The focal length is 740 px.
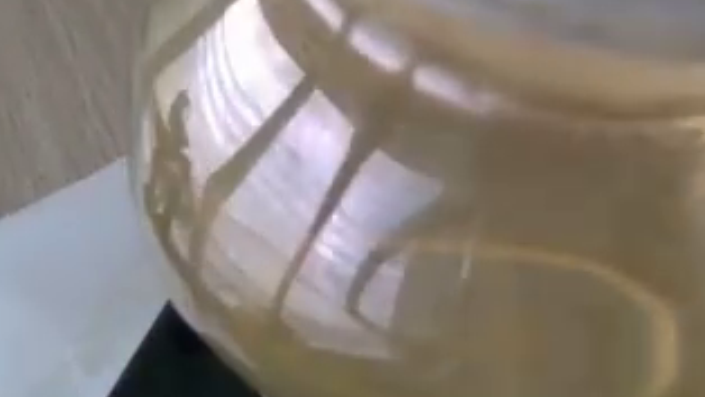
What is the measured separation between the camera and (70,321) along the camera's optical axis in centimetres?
18.6

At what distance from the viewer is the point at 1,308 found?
18.3 centimetres

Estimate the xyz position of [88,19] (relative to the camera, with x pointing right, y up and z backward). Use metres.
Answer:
(-0.118, 0.082, -0.343)

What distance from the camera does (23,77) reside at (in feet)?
1.097

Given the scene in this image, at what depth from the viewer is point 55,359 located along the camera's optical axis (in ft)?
0.587

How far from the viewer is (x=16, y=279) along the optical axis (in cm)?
18.7

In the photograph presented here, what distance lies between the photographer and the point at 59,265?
0.192m

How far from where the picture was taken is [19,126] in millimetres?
320

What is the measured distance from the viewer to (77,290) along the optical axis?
7.48 inches

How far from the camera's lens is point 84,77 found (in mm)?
325
